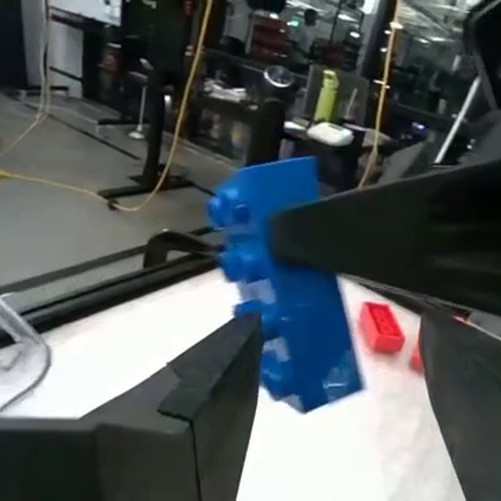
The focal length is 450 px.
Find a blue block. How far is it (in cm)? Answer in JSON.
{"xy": [284, 284], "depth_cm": 11.5}
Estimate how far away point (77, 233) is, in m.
2.336
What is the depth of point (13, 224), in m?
2.257
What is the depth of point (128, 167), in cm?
339.1
